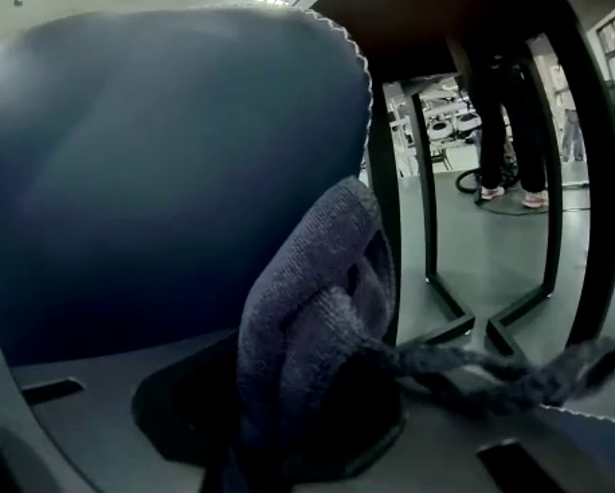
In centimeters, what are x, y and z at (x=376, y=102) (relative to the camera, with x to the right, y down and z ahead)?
(12.5, -24.1, 29.7)

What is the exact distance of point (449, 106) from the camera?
5.705 ft

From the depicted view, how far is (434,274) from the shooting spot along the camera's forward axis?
0.772 m

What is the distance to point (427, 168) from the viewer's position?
0.571 m

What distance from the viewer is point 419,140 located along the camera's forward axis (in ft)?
1.739

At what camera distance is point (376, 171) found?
347 mm

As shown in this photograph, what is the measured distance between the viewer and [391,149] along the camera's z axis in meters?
0.331

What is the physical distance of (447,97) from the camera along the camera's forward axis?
1.878 meters

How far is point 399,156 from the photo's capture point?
8.508 ft

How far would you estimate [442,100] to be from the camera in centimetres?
190.2
